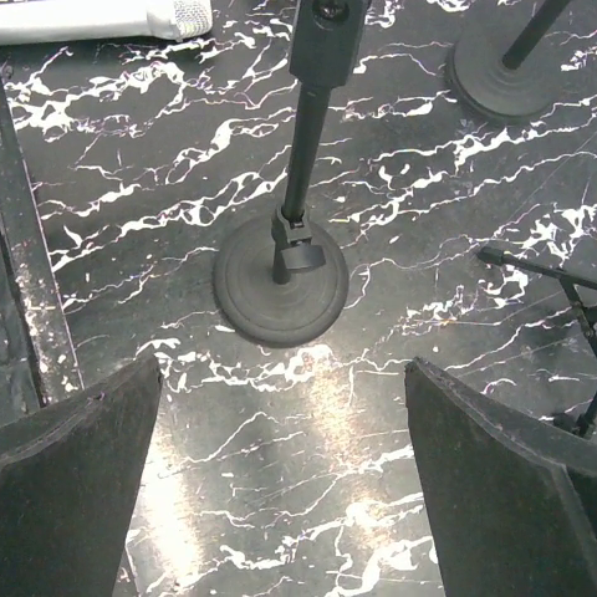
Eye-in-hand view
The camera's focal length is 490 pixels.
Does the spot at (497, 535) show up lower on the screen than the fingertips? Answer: yes
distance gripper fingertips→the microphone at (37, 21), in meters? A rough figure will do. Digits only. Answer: 0.44
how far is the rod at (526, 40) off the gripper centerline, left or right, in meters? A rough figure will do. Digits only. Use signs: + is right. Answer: 0.21
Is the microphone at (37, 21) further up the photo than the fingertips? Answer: yes
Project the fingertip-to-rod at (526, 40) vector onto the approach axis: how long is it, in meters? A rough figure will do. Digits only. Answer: 0.37
